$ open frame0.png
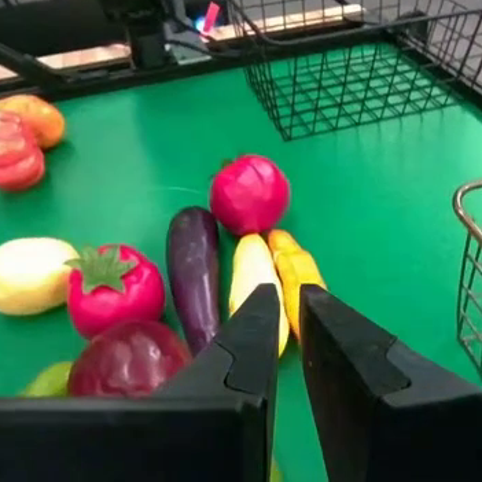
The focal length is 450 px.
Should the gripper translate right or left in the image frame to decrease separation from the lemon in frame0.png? left
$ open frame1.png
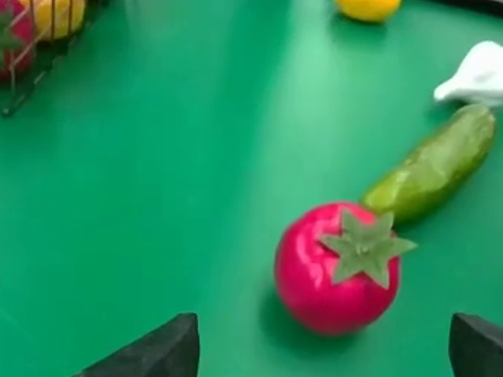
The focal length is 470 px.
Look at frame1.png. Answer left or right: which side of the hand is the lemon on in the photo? left
